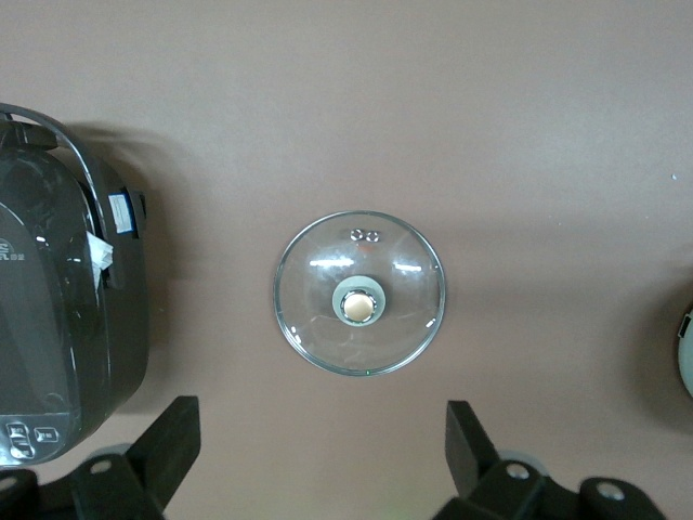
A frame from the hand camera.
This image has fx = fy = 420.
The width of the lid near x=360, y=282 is 9.4 inches.
